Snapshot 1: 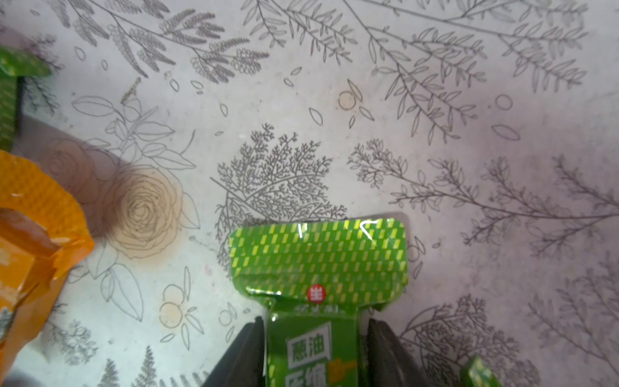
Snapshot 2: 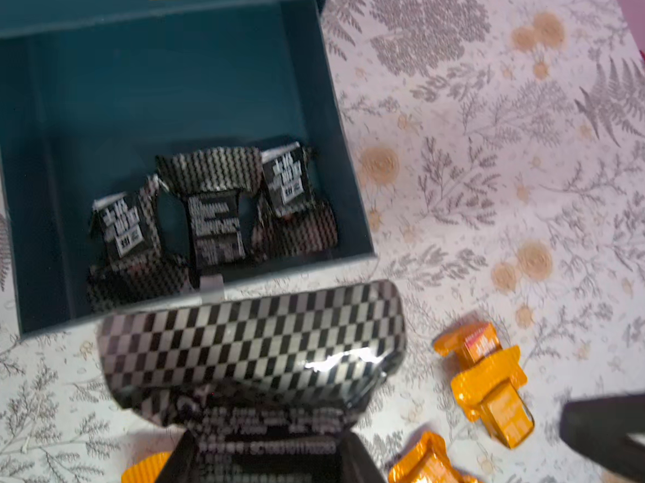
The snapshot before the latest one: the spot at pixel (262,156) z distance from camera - 10.7 cm.
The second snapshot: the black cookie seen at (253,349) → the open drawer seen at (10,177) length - 19.3 cm.
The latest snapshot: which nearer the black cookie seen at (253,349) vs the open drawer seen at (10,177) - The black cookie.
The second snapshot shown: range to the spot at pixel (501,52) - 43.0 cm.
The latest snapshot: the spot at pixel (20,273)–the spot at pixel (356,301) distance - 18.6 cm.
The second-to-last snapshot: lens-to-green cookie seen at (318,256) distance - 9.6 cm.
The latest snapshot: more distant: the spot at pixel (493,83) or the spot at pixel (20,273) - The spot at pixel (493,83).
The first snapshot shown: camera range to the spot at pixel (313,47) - 10.7 cm.
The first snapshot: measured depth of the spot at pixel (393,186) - 10.2 cm.
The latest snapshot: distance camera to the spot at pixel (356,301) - 8.0 cm.
